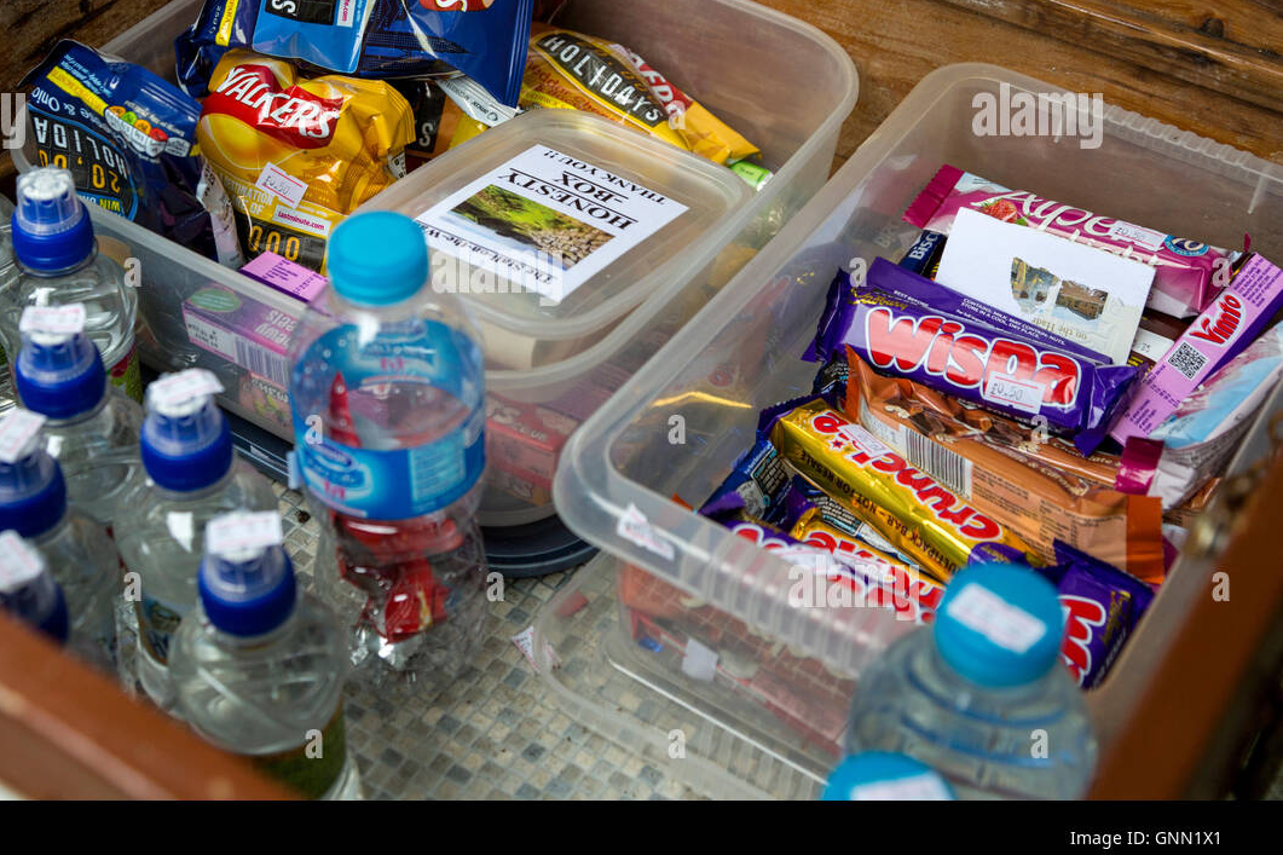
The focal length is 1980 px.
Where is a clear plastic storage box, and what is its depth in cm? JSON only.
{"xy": [605, 3], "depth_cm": 96.0}
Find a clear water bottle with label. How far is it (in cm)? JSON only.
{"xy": [393, 454], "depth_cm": 66.5}
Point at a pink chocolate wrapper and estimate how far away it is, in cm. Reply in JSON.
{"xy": [1087, 226], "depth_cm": 82.9}
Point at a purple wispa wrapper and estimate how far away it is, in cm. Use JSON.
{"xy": [967, 350], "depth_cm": 78.6}
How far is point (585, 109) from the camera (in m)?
0.904
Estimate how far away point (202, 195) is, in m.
0.819
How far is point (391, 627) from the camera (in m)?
0.738
